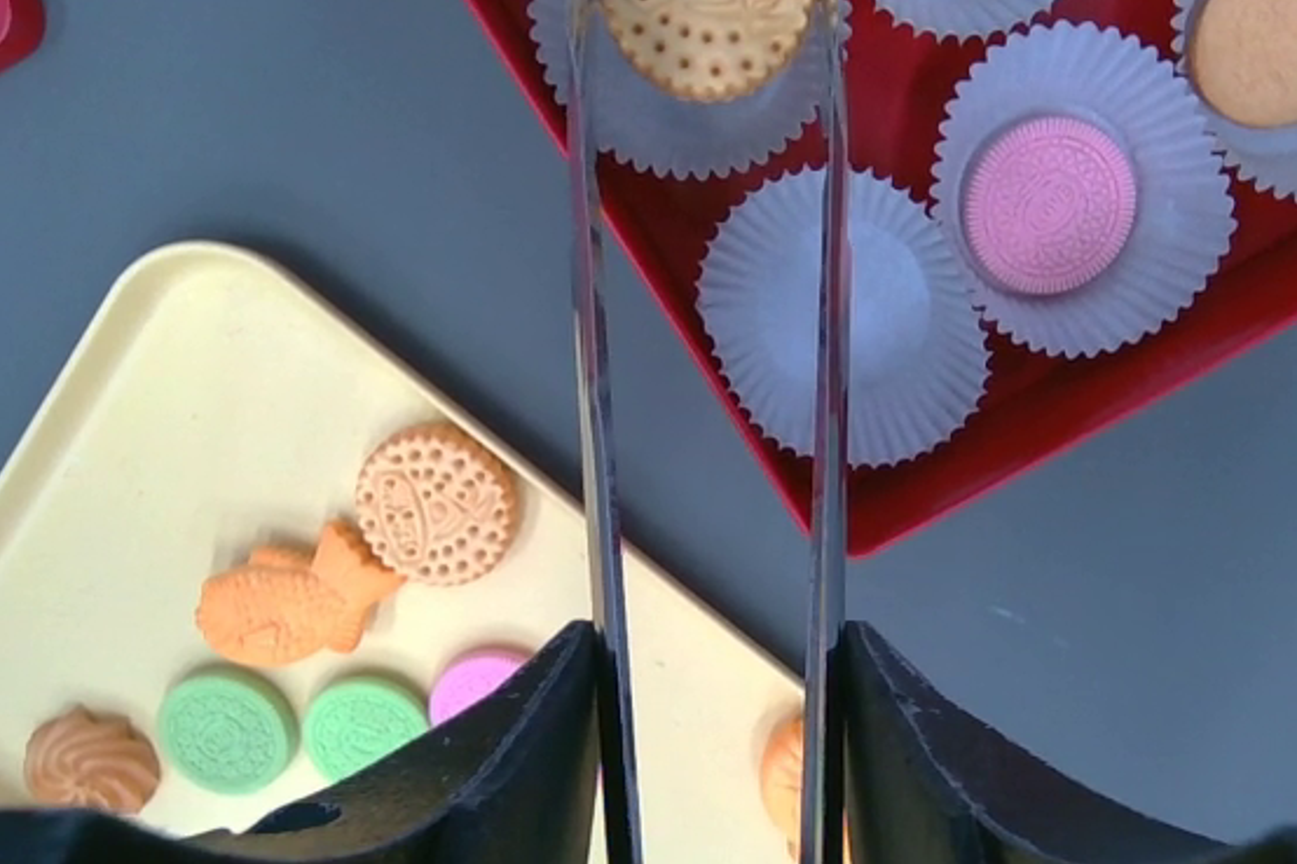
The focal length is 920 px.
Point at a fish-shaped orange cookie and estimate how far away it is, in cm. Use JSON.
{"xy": [284, 607], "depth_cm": 27.3}
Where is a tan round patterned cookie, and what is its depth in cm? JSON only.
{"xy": [705, 17], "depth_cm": 18.8}
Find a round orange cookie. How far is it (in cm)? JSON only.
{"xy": [92, 759], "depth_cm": 29.9}
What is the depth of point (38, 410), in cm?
27.6
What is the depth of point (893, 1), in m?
0.211
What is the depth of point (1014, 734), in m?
0.299
